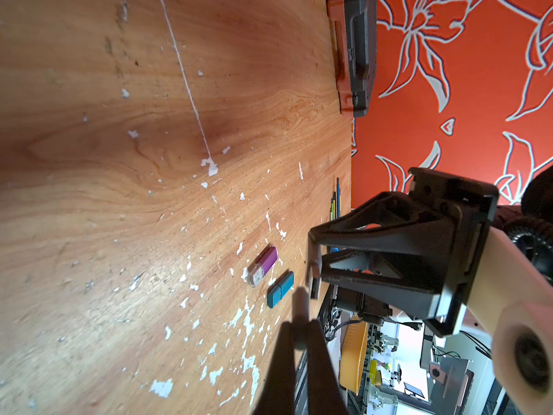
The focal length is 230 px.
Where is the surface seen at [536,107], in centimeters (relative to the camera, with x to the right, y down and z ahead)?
(60.7, -21.8, 47.0)

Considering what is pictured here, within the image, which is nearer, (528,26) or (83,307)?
(83,307)

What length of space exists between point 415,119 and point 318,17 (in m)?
0.425

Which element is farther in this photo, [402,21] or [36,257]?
[402,21]

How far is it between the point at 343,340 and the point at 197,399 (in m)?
0.725

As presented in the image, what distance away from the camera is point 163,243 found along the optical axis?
0.487 ft

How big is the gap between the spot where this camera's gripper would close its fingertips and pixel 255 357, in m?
0.196

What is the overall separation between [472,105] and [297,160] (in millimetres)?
544

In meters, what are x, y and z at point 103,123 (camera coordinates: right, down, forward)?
(-0.078, -0.036, 0.115)

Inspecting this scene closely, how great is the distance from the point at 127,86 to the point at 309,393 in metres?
0.144

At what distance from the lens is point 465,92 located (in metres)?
0.525

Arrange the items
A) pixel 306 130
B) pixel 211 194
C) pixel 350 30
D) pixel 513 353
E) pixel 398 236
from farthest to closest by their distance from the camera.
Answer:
pixel 350 30 → pixel 306 130 → pixel 211 194 → pixel 398 236 → pixel 513 353

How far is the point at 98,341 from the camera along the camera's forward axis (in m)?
0.123

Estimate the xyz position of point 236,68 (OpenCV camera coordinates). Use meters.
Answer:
(-0.031, -0.104, 0.188)

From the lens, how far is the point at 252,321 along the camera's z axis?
24.7 centimetres

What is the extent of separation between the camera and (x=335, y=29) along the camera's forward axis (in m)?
0.385

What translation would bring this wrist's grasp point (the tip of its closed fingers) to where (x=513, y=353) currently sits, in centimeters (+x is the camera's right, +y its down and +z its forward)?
(9.2, 1.2, -0.4)

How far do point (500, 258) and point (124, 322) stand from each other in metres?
0.211

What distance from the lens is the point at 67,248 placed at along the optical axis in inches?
4.30

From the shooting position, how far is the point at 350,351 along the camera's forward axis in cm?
75.6

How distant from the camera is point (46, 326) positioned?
0.106m

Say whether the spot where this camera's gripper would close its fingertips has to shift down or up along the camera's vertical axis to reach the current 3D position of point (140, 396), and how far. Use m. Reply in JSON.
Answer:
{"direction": "down", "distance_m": 0.053}

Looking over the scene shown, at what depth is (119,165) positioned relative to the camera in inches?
4.83

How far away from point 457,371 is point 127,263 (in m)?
0.952

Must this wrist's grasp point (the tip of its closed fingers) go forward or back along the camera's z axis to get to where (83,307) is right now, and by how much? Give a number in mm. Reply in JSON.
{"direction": "forward", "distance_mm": 21}

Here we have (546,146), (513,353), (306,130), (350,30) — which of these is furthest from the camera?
(546,146)
